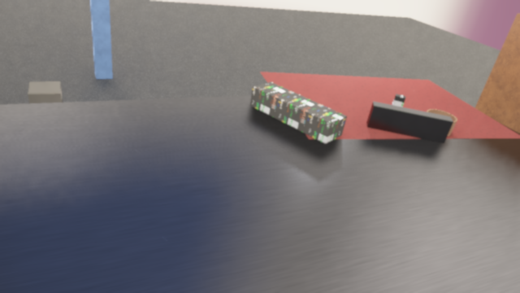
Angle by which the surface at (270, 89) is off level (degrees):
2
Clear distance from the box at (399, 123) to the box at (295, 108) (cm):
8.1
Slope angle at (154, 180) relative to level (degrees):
0
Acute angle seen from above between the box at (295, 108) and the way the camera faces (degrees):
52
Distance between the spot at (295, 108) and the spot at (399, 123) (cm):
21.9
